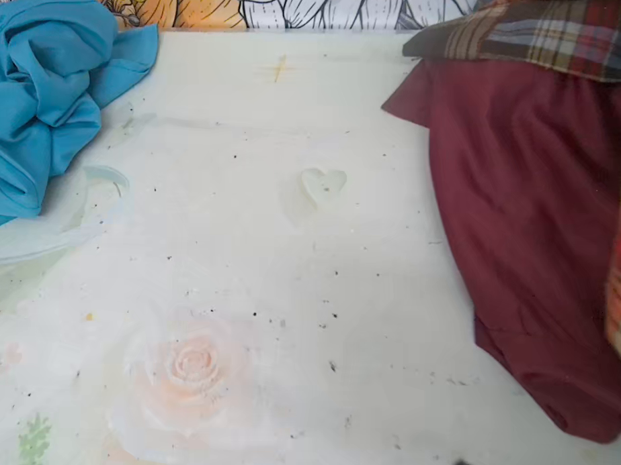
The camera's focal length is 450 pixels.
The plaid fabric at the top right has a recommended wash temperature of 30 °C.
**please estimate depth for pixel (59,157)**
Around 355 millimetres

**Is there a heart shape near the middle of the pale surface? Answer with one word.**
Yes

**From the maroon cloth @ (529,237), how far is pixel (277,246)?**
Around 149 millimetres

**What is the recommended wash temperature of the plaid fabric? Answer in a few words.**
30 °C

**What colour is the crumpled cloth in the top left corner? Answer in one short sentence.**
The crumpled cloth is blue.

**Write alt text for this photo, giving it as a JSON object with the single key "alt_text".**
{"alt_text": "Fabrics lying at the left and right sides of a pale, speckled surface with a faded rose design."}

